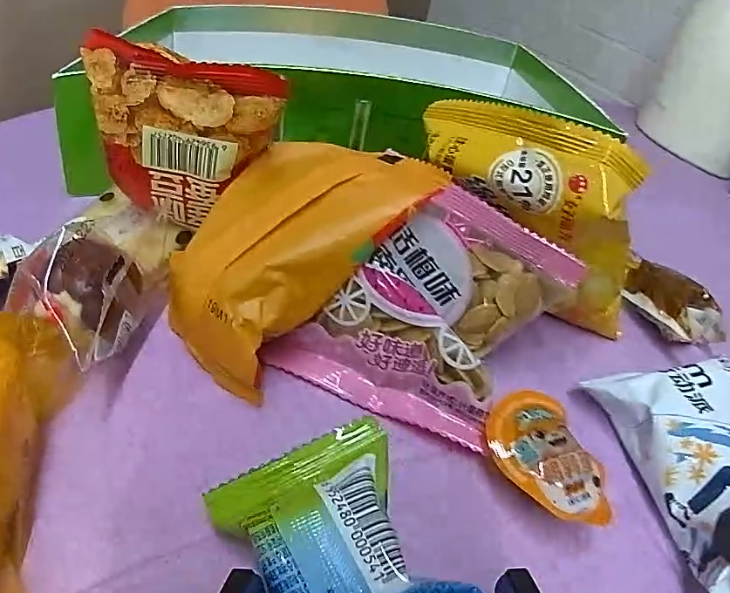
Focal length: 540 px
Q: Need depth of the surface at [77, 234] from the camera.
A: 15.5 cm
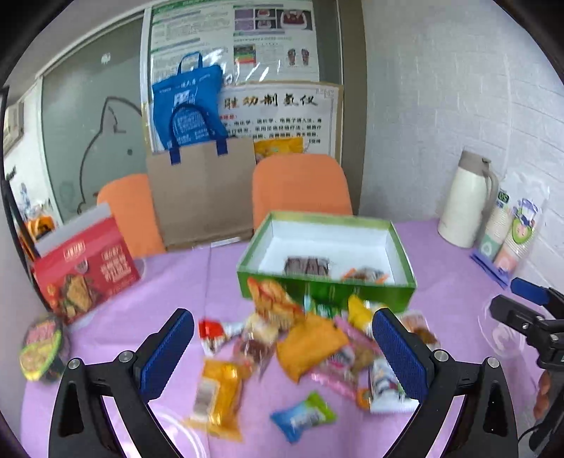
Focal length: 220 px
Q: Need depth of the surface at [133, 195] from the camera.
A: 72.4 cm
